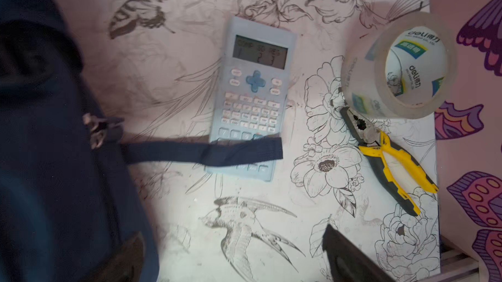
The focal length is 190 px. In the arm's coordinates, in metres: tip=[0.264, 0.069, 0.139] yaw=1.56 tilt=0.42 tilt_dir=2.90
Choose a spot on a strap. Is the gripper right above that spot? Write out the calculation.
Strap: pixel (203, 150)
Spot straight below the gripper: (221, 174)
Error right in the image ≈ -0.019 m
Error up in the image ≈ 0.030 m
Image right, in the arm's axes = (cos(yaw), sin(yaw)) = (cos(1.56), sin(1.56)) = (0.011, 1.000)
Image up, in the arm's axes = (-sin(yaw), cos(yaw)) = (-1.000, 0.011)
Move = error right · image right + error up · image up = -0.019 · (0.011, 1.000) + 0.030 · (-1.000, 0.011) = (-0.030, -0.019) m
Target = tip + move = (0.264, 0.069) + (-0.030, -0.019) = (0.234, 0.050) m
Distance to move = √((-0.030)² + (-0.019)²) = 0.036 m
Lined up (within 0.02 m)? 0.036 ≥ 0.02, so no
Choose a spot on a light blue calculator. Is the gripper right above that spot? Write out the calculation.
Light blue calculator: pixel (251, 98)
Spot straight below the gripper: (221, 174)
Error right in the image ≈ 0.032 m
Error up in the image ≈ 0.082 m
Image right, in the arm's axes = (cos(yaw), sin(yaw)) = (cos(1.56), sin(1.56)) = (0.011, 1.000)
Image up, in the arm's axes = (-sin(yaw), cos(yaw)) = (-1.000, 0.011)
Move = error right · image right + error up · image up = 0.032 · (0.011, 1.000) + 0.082 · (-1.000, 0.011) = (-0.082, 0.033) m
Target = tip + move = (0.264, 0.069) + (-0.082, 0.033) = (0.182, 0.102) m
Distance to move = √((-0.082)² + 0.033²) = 0.088 m
Lined up (within 0.02 m)? 0.088 ≥ 0.02, so no
